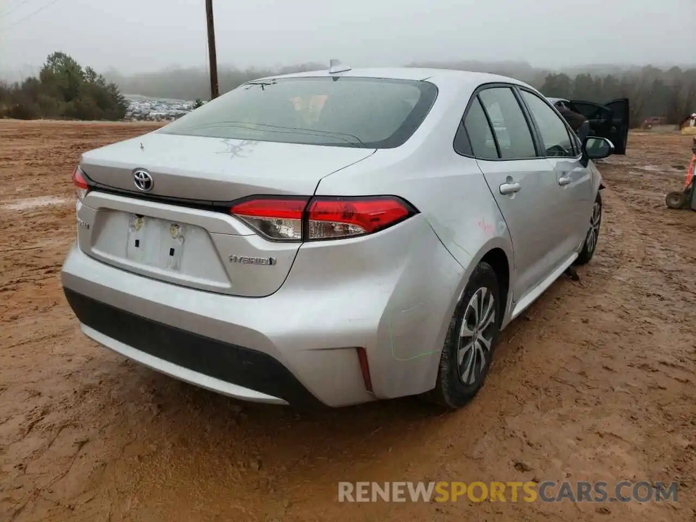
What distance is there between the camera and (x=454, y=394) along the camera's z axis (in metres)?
2.51

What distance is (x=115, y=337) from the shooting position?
230cm

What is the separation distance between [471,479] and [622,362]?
4.76 ft

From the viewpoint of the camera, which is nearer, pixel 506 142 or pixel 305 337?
pixel 305 337

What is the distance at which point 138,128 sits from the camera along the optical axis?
20031 millimetres

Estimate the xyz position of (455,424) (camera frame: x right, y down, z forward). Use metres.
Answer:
(0.50, 0.76, 2.57)

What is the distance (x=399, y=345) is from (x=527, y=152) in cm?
167

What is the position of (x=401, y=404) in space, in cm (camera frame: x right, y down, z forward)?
(26, 71, 272)

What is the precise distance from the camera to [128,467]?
7.48 feet

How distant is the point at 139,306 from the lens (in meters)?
2.12

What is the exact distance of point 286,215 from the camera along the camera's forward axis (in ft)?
6.04

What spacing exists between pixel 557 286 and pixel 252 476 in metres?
3.05

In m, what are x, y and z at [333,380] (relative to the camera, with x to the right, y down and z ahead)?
(-0.05, 0.42, 1.95)

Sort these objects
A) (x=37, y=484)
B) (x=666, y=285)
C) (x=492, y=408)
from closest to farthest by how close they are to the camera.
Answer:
(x=37, y=484) < (x=492, y=408) < (x=666, y=285)

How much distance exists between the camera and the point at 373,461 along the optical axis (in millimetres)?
2348

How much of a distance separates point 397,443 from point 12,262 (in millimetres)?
3952

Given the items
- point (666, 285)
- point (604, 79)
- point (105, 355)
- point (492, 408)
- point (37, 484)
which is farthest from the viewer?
point (604, 79)

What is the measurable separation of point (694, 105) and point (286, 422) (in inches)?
1125

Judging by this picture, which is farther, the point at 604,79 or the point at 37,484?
the point at 604,79

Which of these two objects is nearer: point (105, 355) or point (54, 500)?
point (54, 500)

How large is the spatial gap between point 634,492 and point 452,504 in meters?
0.73

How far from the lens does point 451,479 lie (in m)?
2.24

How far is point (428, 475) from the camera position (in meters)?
2.26
